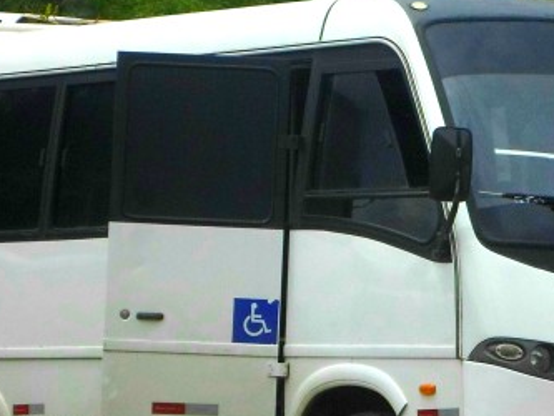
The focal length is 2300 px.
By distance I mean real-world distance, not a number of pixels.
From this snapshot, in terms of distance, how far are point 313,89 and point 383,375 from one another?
64.9 inches

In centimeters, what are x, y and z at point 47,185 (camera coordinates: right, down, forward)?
(-129, -13, 1293)

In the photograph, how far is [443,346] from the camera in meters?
10.6

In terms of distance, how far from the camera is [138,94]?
11.7 m

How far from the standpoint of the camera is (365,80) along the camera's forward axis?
1143 centimetres

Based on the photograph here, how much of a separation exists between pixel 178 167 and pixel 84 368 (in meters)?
1.35

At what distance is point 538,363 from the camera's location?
409 inches

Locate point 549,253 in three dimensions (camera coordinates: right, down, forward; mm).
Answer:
(1255, 210, 10553)

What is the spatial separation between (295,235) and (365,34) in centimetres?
106

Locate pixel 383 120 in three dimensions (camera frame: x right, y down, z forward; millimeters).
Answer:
(522, -428, 11280)

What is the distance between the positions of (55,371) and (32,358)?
26 centimetres

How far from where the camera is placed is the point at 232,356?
37.7 feet

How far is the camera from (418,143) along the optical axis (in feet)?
36.0

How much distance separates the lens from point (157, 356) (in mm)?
11499

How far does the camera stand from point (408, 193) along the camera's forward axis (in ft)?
36.0

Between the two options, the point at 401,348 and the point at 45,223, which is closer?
the point at 401,348

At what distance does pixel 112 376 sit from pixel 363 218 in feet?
4.97

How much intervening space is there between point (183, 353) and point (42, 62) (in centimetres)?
255

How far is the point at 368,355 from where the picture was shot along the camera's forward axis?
11.0 meters
